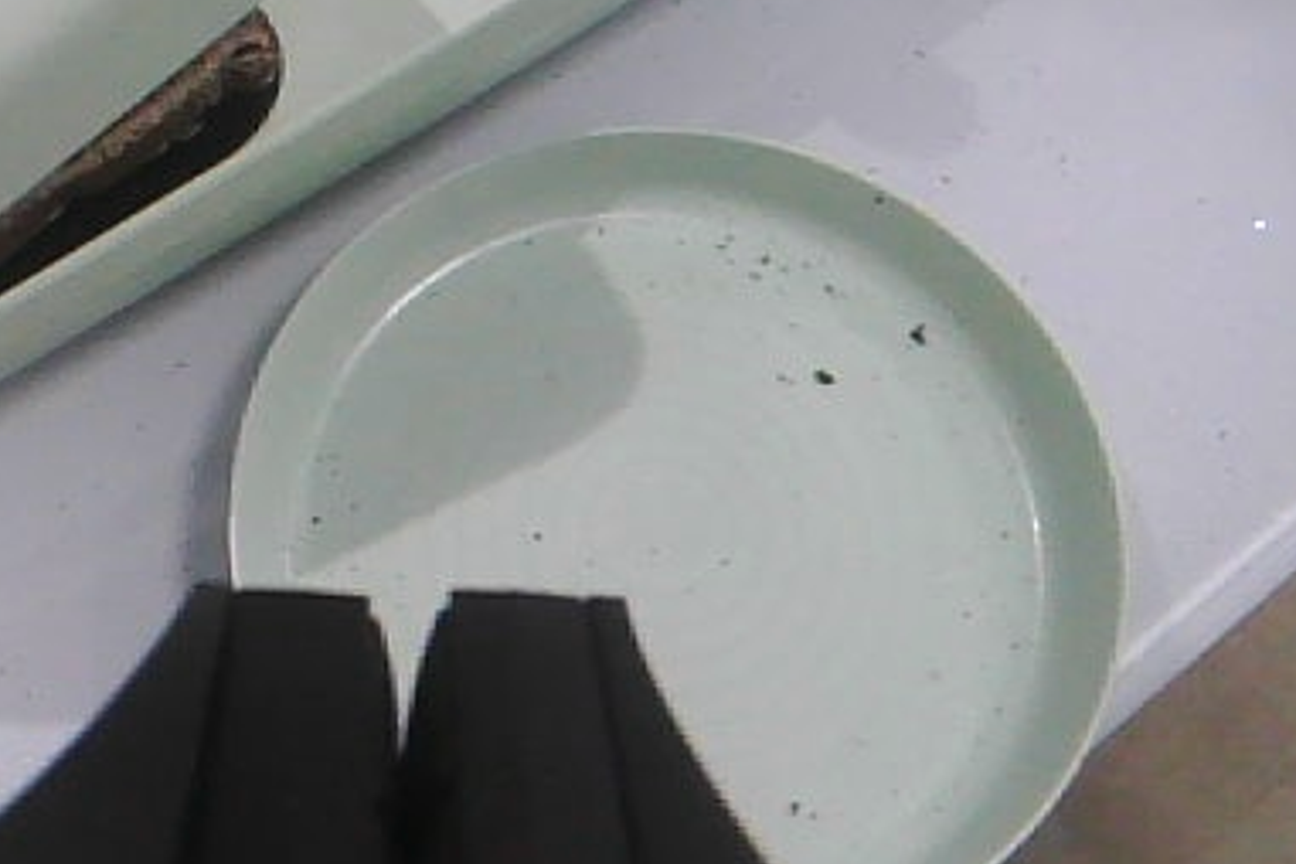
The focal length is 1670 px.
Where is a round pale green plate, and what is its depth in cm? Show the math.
Pixel: (675, 372)
Opposite edges: (344, 252), (1096, 712)
Size in the image = √((1096 - 344)² + (712 - 252)²) = 882 px
True size ≈ 18.2 cm
Distance from the camera = focal length × true size / size in the image = 1670 × 18.2 / 882 = 34.5 cm
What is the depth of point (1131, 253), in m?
0.40
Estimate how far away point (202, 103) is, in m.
0.34
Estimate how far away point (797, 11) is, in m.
0.43
